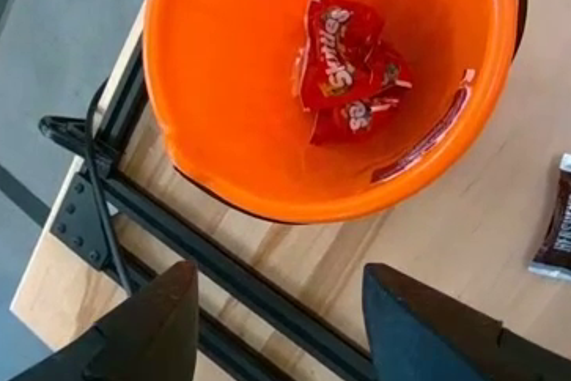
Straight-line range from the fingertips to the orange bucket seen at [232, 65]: 8.4 inches.
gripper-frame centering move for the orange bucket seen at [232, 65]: Left: 0.5 inches, up: 1.0 inches.
